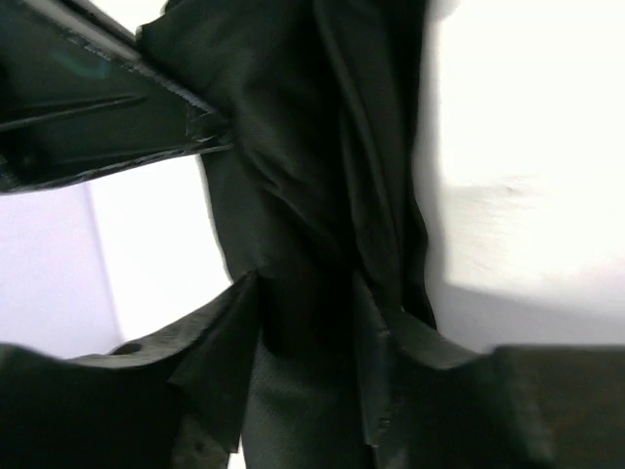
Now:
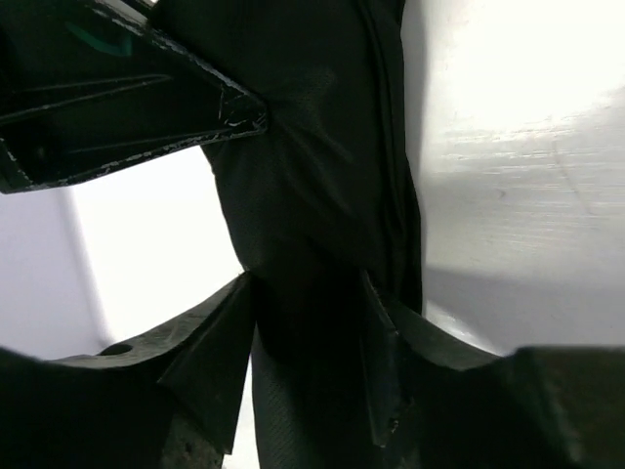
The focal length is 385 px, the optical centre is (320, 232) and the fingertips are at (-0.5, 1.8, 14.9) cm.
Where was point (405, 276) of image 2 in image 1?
[404, 279]
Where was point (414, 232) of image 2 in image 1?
[420, 236]
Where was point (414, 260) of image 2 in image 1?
[416, 264]
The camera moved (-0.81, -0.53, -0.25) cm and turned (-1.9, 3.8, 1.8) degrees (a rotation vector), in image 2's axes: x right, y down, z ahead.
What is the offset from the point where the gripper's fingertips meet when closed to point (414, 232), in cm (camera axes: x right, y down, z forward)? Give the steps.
In image 1: (420, 236)
Lens distortion: small
With the camera's turn undone = (420, 236) rotated by (1.9, -3.8, -1.8) degrees = (393, 221)
Shift in x = 393 - 414 = -21 px
Pixels from centre = 393 - 320 = 73 px
Depth = (focal length × move right - pixels from centre × move ahead) / shift = (385 × (-0.81) - 73 × (-0.25)) / (-21) = (-311.85 - (-18.25)) / (-21) = -293.6 / (-21) = 14.0 cm
Right of the camera = (x - centre x) × depth / focal length = (414 - 320) × 14.0 / 385 = 3.4 cm
Down from the camera = (y - centre y) × depth / focal length = (232 - 232) × 14.0 / 385 = 0.0 cm
From the fingertips = (right, down, depth) - fingertips = (3.4, 0.0, 14.0) - (-0.5, 1.8, 14.9) = (3.9, -1.8, -0.9) cm
Would the fingertips close on that exact spot? no
